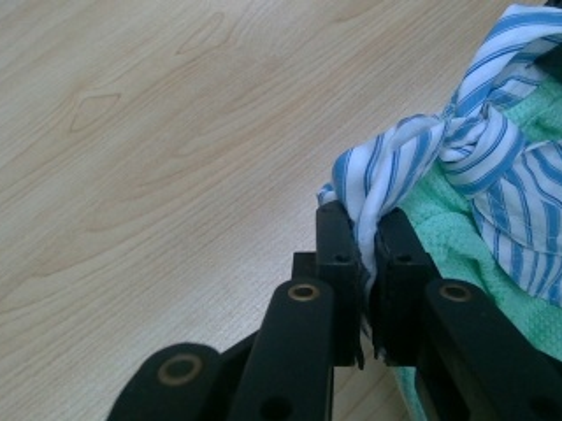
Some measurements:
between the knot at x=473, y=139 and the surface at x=350, y=51 which is further from camera surface at x=350, y=51
Compute the depth of the surface at x=127, y=79 in camera coordinates. [mm] Just the number. 211
Say the depth of the surface at x=41, y=74. [mm] Just the number. 218
distance from camera to the surface at x=4, y=48? [mm] Just the number. 225
From the camera's point of view, which is nearer: the surface at x=81, y=272 or the surface at x=520, y=20? surface at x=520, y=20
How far is the surface at x=510, y=144 from me, looking through this camera? [mm] Just the number. 88
What's the 3D distance the surface at x=4, y=48 to the knot at x=473, y=139? [mm] Just the number. 252
